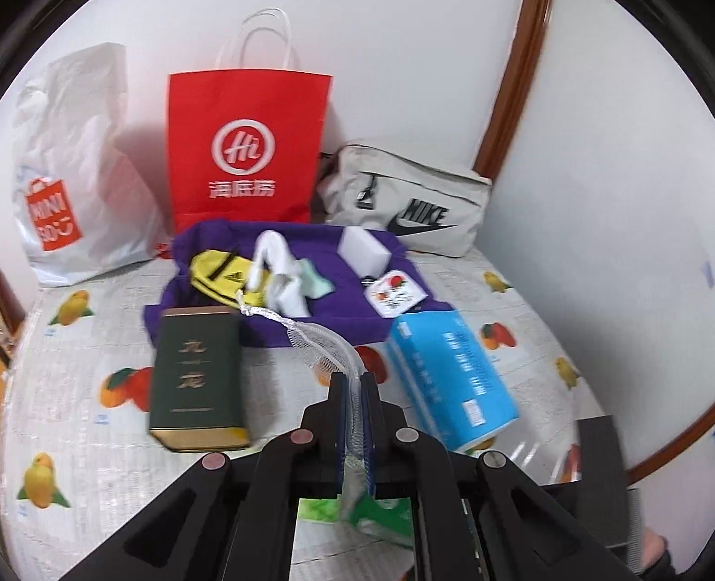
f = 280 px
**Question:** Which of the Nike pouch at (x=406, y=204) and the dark green tin at (x=197, y=380) is at the greater distance from the camera?
**Answer:** The Nike pouch lies farther out.

**Question:** Depth reading at the yellow sock at (x=222, y=274) in mm? No need to be exact.
**Answer:** Roughly 328 mm.

**Question:** Taking depth into account, what's the distance between the blue tissue pack at (x=447, y=380) and the yellow sock at (x=222, y=274) in mm? No need to be exact.
**Answer:** It comes to 289 mm.

**Question:** The white sponge at (x=363, y=251) from the red paper bag at (x=245, y=145), distance in mm? No need to be exact.
**Answer:** Somewhere around 231 mm.

**Question:** Estimate how far from the lens the blue tissue pack at (x=447, y=380) is. I need it in mm. No need to be exact.
**Answer:** Maybe 250 mm.

